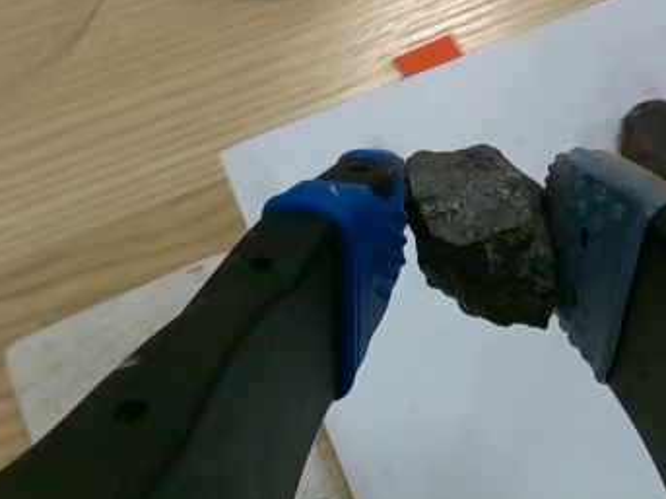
[request] Camera distance of point <400, 367>? Answer in a sentence.
[reply] The depth is 0.206 metres.
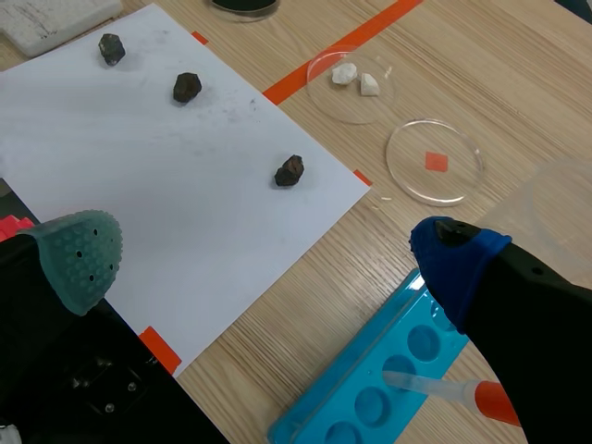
[request] Camera distance of point <45, 24>? Answer in a sentence.
[reply] The depth is 0.326 metres.
